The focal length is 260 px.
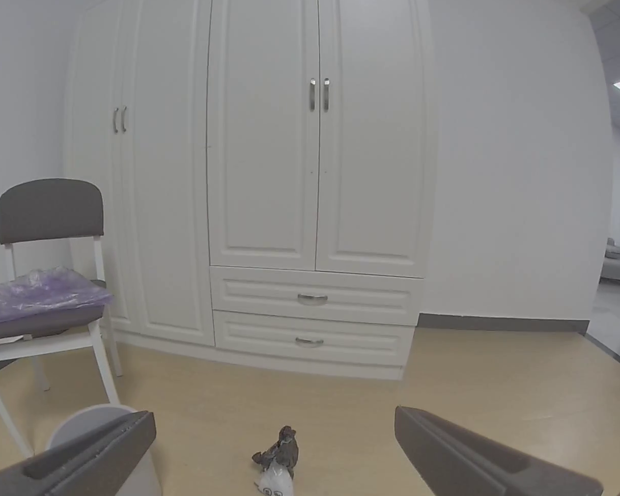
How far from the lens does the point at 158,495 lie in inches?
15.24

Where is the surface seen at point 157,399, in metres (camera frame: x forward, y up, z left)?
(0.752, -0.539, 0.541)

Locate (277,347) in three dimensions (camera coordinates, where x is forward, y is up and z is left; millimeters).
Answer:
(1002, -396, 123)

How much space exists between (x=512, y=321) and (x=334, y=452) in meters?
1.509

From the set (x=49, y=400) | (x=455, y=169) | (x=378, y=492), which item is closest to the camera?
(x=378, y=492)

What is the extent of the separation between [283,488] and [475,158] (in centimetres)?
169.7

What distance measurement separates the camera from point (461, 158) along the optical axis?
1364 millimetres

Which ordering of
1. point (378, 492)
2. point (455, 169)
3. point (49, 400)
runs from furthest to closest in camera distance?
point (455, 169)
point (49, 400)
point (378, 492)

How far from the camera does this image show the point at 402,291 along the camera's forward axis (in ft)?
3.034

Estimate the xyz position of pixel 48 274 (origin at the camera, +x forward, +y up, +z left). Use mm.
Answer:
(556, -54, 778)

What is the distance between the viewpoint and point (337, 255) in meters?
0.927

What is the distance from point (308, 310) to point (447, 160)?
1.122 metres

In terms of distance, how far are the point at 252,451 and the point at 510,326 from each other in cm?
171.4

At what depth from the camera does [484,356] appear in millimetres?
1203

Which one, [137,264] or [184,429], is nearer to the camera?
[184,429]

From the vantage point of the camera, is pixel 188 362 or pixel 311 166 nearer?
pixel 311 166

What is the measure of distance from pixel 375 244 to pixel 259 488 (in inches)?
31.82

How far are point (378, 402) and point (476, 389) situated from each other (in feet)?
1.515

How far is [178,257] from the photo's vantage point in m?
0.963

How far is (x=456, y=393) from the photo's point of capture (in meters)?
0.915

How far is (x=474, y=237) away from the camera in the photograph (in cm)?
142.8

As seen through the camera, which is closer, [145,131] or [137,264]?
[145,131]

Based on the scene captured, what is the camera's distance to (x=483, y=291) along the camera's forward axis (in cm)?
146.8
